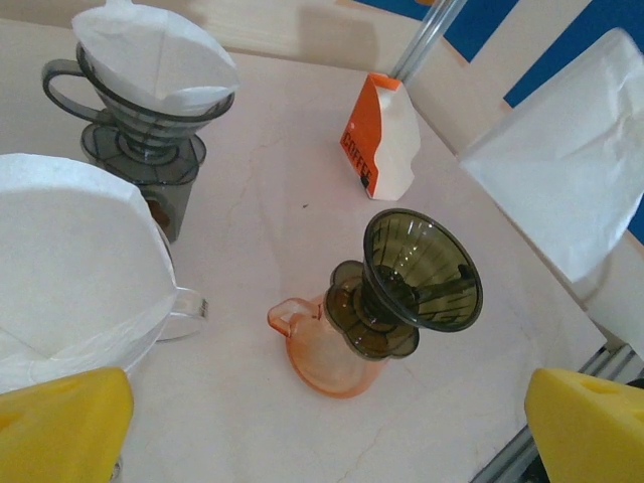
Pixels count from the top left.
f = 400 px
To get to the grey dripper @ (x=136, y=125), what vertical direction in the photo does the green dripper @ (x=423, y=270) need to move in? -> Up
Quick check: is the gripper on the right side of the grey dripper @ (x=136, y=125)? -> Yep
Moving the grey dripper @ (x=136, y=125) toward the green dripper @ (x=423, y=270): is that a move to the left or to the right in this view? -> Right
